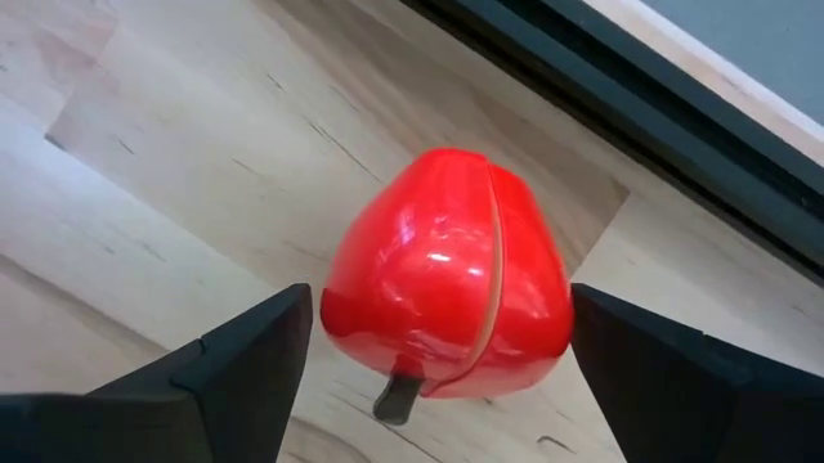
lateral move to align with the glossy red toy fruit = Left: 0.003 m.
